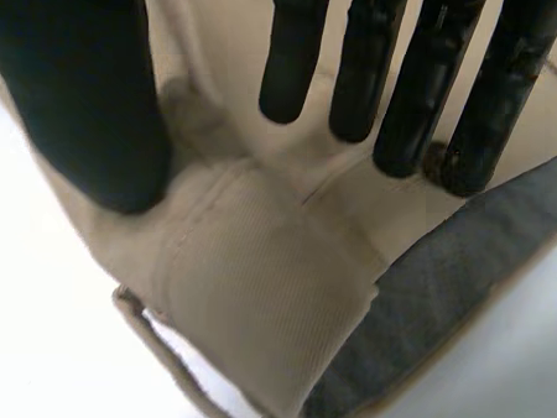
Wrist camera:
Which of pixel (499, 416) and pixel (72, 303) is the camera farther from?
pixel (72, 303)
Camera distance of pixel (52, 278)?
194 mm
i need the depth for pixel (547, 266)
182 mm
